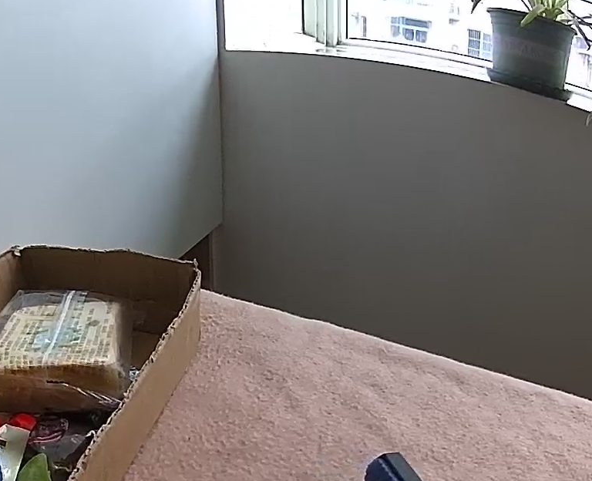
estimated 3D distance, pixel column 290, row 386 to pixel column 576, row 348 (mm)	672
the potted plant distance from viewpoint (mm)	599
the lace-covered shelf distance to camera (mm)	Not in the image
